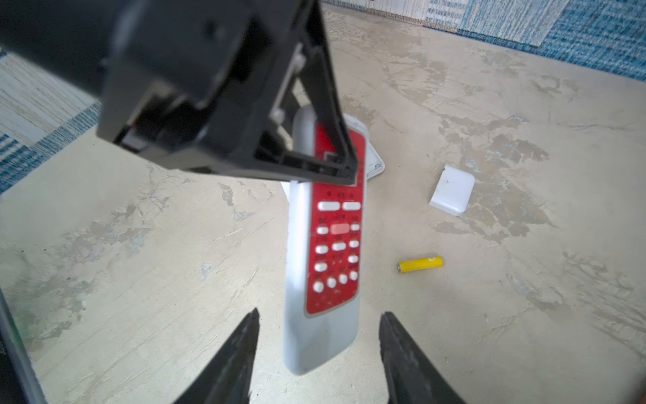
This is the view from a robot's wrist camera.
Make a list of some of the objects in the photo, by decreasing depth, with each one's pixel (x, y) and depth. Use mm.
white device: [452, 193], 258 mm
yellow battery: [403, 267], 231 mm

